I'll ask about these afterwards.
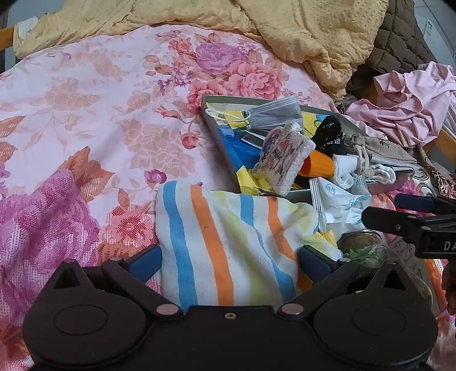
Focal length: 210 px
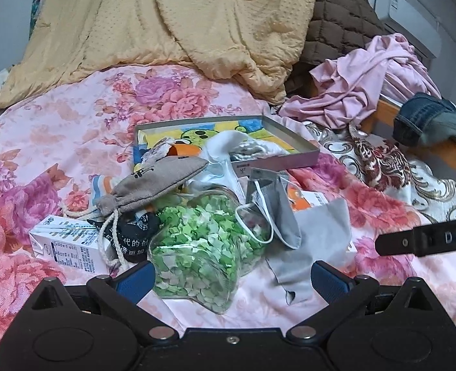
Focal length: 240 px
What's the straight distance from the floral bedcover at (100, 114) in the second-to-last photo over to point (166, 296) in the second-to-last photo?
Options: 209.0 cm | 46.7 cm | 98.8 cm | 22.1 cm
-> 22.1 cm
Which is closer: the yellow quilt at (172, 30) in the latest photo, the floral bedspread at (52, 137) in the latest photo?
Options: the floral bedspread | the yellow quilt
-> the floral bedspread
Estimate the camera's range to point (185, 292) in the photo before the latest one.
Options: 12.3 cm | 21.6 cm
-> 12.3 cm
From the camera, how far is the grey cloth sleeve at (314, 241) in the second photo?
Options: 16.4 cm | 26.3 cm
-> 26.3 cm
